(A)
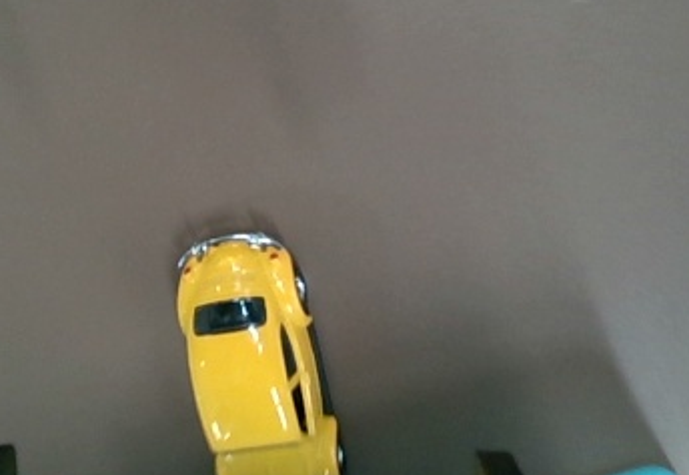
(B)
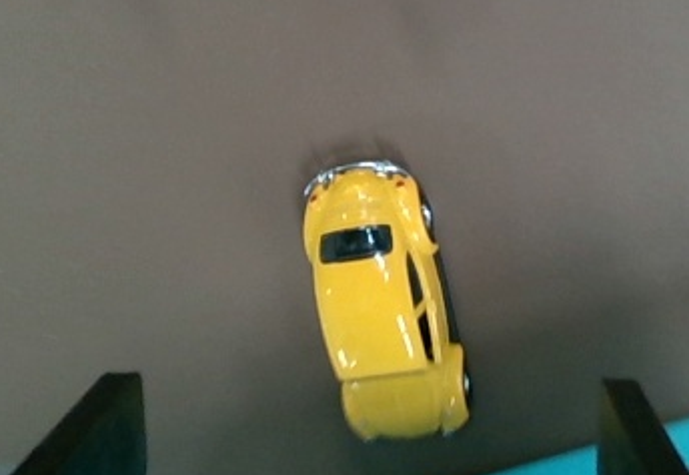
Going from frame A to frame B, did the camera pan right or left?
left
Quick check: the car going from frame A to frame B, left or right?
right
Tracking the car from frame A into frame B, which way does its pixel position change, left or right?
right
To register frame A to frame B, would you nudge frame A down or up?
up
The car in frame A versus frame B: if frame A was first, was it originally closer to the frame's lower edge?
yes
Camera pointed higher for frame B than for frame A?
no
